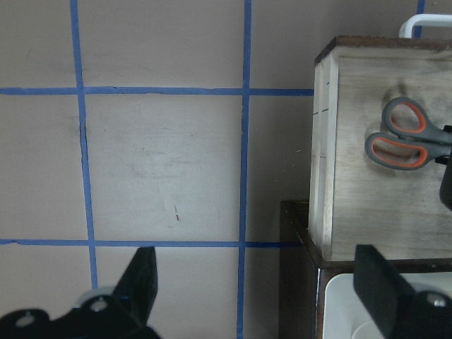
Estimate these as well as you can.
From where the fingers are now, what move reaches the scissors? Give all three directions. (Unit: inches) Answer in JSON. Use signs: + is right and up and forward.
Answer:
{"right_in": 7.7, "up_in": 0.8, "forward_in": 8.8}
Sideways and up-down adjustment to point the claw at the white bar handle? (Unit: inches) Answer in JSON. Use signs: + is right and up.
Answer:
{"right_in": 7.7, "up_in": 5.9}
What forward distance along the approach axis separates the fingertips from the white bar handle? (Unit: inches) Answer in JSON.
Answer:
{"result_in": 8.5}
